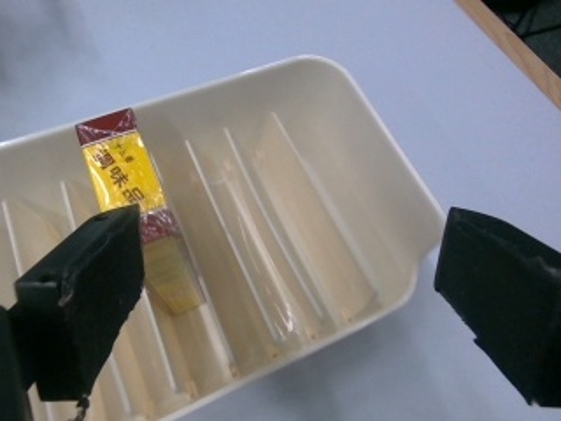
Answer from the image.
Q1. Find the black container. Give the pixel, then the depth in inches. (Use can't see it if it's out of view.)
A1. can't see it

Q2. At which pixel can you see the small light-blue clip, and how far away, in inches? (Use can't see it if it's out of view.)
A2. can't see it

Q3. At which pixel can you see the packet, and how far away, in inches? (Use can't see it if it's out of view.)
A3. (130,188), 5.2 in

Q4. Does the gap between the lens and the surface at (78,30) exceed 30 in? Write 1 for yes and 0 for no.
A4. 0

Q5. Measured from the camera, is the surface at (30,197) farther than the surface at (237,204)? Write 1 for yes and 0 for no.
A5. 0

